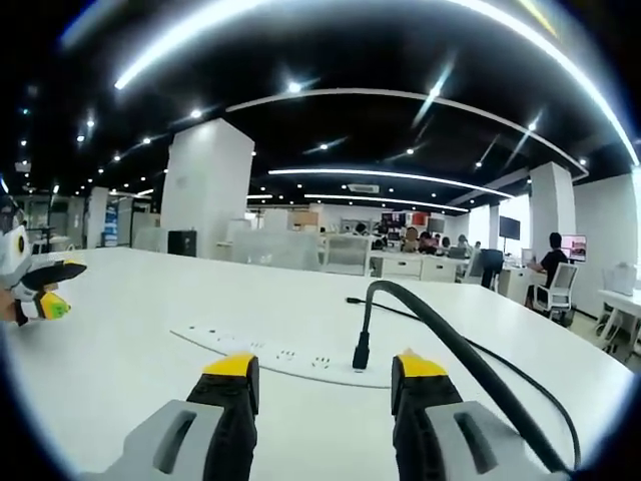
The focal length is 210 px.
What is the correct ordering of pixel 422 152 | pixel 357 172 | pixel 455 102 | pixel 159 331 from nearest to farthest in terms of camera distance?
pixel 159 331 < pixel 455 102 < pixel 422 152 < pixel 357 172

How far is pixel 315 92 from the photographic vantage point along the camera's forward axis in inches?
79.57

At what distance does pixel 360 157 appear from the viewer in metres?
4.473

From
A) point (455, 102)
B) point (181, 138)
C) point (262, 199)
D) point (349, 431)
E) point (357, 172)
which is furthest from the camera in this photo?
point (262, 199)

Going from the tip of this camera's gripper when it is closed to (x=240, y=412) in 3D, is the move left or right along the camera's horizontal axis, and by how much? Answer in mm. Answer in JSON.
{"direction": "left", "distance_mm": 47}

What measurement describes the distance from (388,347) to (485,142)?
4.376 meters

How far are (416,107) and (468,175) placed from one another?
2.859 m

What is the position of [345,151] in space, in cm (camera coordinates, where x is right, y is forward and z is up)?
(48.1, 426.7, 226.1)

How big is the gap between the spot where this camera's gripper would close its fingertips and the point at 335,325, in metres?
0.218

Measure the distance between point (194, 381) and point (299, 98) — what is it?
3.490 m

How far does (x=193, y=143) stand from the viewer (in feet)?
7.711

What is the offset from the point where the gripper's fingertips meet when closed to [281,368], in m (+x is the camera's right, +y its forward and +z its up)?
(-0.056, 0.077, -0.068)

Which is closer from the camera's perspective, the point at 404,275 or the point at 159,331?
the point at 159,331

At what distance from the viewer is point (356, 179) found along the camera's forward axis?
4959mm

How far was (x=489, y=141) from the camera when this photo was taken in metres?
2.567

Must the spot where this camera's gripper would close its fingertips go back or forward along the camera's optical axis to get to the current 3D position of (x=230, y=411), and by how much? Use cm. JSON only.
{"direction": "back", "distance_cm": 6.3}

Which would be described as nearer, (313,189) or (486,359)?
(486,359)

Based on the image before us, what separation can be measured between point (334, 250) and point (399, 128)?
270.6 centimetres

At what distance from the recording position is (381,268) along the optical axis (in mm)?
2110

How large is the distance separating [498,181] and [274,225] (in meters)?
5.559

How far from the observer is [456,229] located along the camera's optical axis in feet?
16.845

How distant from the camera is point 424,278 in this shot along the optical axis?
1.980 meters

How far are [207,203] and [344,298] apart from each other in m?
2.616

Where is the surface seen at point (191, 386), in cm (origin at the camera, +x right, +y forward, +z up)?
(-12.5, 14.4, -12.5)

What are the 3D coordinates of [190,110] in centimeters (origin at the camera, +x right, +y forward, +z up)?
(-217.0, 236.5, 236.1)

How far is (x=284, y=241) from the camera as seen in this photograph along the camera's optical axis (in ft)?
3.480

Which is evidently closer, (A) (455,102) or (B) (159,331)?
(B) (159,331)
